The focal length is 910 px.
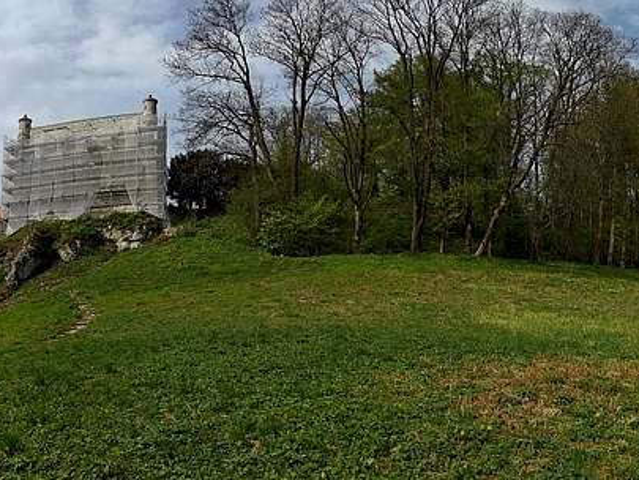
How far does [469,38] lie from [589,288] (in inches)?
609

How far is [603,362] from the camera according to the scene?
751 inches

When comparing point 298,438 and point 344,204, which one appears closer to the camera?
point 298,438

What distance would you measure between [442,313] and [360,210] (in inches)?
747

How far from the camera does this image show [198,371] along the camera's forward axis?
1890cm

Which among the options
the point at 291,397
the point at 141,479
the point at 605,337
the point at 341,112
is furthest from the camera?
the point at 341,112

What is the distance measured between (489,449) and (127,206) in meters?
51.3

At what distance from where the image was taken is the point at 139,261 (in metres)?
42.9

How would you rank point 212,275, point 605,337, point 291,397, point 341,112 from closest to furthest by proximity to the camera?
point 291,397, point 605,337, point 212,275, point 341,112

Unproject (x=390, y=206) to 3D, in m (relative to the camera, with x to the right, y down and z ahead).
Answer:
(3.79, -1.81, 48.73)

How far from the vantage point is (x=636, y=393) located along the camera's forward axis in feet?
52.2

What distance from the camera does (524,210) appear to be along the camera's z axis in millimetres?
49070

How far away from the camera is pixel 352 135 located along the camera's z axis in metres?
49.1

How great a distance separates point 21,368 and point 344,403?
852 cm

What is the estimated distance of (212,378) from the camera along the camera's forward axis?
18.1 m

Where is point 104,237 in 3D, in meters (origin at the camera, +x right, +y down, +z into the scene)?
(-10.57, -0.12, 48.99)

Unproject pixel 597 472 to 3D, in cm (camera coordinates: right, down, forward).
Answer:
(359, 305, 1144)

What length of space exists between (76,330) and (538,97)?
26.2 m

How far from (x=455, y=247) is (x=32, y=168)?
3306 centimetres

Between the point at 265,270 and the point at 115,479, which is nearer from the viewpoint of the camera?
the point at 115,479

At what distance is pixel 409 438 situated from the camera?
43.6ft

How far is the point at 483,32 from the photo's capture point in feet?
145

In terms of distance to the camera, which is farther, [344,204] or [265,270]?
[344,204]
